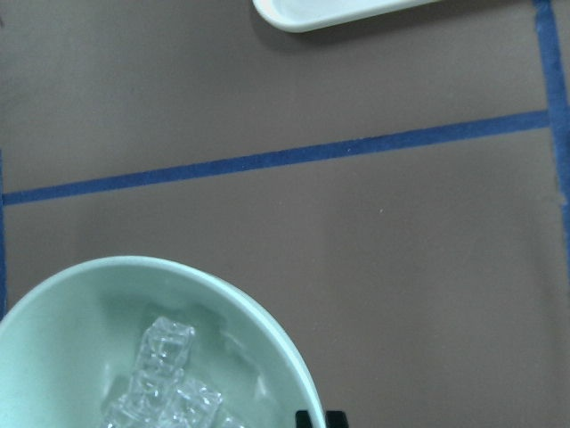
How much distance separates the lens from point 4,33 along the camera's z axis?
13.46 inches

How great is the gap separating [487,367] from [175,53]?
28.4 centimetres

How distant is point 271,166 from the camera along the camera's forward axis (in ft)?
0.885

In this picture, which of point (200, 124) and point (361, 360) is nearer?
point (361, 360)

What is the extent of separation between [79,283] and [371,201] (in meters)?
0.164

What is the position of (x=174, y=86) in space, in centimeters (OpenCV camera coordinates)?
(-8.0, -9.0, 29.3)

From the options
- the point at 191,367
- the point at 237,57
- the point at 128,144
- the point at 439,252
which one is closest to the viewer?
the point at 191,367

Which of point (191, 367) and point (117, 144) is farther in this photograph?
point (117, 144)

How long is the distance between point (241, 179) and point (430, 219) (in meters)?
0.122

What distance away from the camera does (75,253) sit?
31.3cm

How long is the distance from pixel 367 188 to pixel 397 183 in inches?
0.71

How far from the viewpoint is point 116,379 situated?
0.194m

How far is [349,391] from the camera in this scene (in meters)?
0.250

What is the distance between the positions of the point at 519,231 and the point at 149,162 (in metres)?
0.242

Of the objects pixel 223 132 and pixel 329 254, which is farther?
pixel 223 132

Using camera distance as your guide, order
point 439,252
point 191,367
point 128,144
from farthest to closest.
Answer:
point 128,144 > point 439,252 > point 191,367

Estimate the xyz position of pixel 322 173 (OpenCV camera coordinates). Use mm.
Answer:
(23, -25, 260)

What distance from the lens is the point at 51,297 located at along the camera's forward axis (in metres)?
0.184

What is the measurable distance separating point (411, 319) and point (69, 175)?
10.53 inches

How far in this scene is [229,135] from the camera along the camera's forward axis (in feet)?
0.916

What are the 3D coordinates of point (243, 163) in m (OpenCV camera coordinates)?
(-0.028, -0.033, 0.276)

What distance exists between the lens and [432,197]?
0.789ft

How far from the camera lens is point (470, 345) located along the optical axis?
0.232 metres
